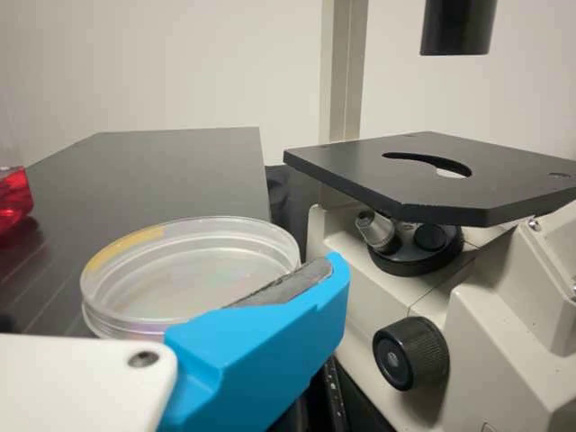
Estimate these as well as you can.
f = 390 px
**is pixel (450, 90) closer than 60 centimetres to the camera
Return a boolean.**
false

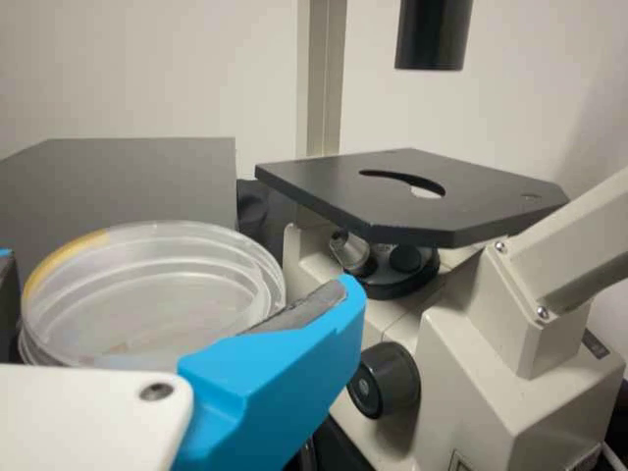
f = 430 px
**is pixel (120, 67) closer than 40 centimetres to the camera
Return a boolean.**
false

